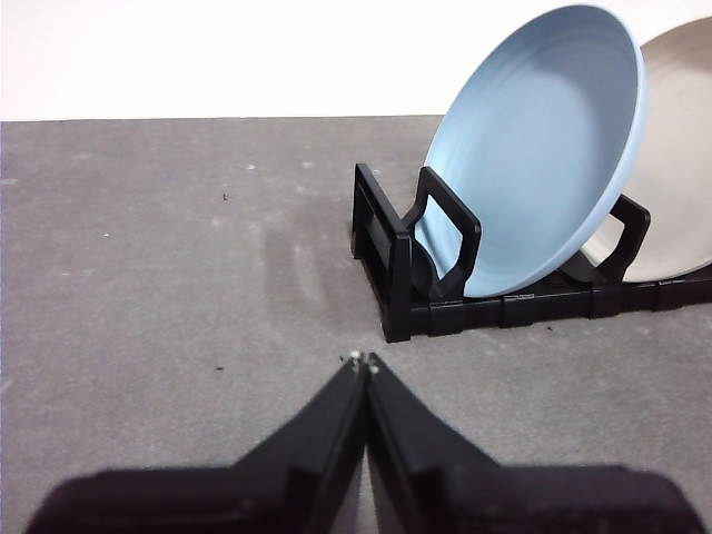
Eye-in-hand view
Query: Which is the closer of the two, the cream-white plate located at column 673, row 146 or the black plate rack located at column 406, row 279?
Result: the black plate rack
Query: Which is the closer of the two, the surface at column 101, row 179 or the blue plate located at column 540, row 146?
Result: the blue plate located at column 540, row 146
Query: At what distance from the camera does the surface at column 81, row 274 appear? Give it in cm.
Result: about 36.5 cm
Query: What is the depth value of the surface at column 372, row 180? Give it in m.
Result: about 0.363 m
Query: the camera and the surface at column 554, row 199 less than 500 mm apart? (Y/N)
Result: Y
